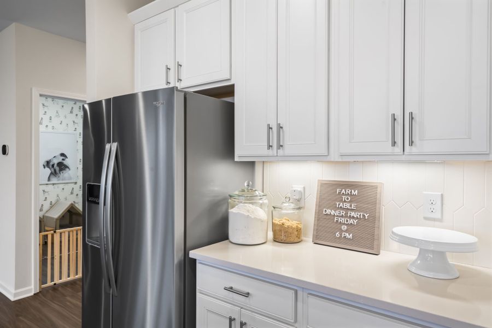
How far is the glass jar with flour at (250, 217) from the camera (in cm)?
173.2
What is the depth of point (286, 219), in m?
1.795
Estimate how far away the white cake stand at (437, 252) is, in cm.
126.5
